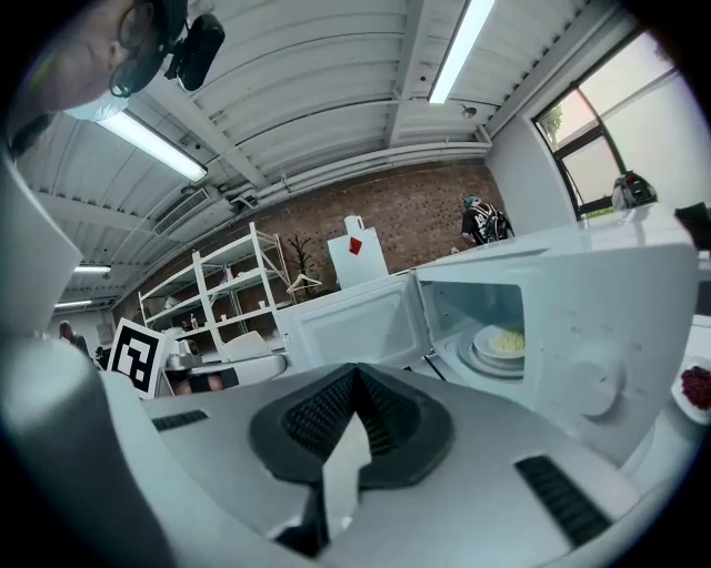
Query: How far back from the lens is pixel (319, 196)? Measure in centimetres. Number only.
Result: 213.0
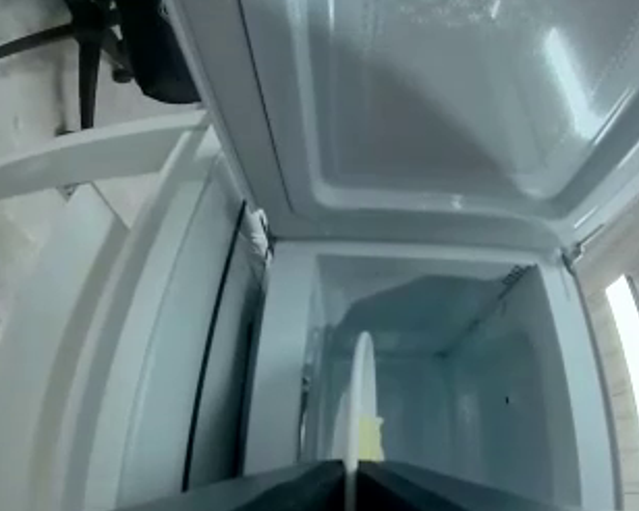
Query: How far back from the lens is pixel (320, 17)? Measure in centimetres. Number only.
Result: 10.2
